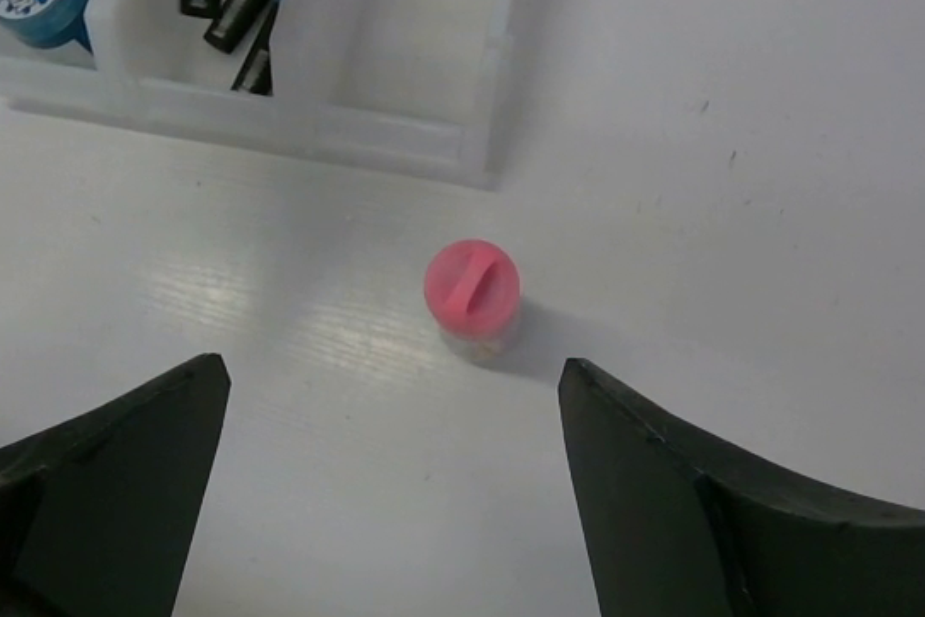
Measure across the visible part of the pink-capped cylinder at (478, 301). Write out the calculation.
Real size ≈ 4.0 cm
Endpoints: (426, 301), (520, 301)
Size in the image = 520 - 426 = 94 px
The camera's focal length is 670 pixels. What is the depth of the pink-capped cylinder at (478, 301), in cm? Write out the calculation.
Depth = focal length × real size / size in the image = 670 × 4.0 / 94 = 28.5 cm
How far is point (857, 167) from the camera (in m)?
0.39
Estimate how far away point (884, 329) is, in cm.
37.3
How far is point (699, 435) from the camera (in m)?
0.10
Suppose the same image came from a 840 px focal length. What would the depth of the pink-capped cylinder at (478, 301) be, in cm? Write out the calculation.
Depth = focal length × real size / size in the image = 840 × 4.0 / 94 = 35.7 cm
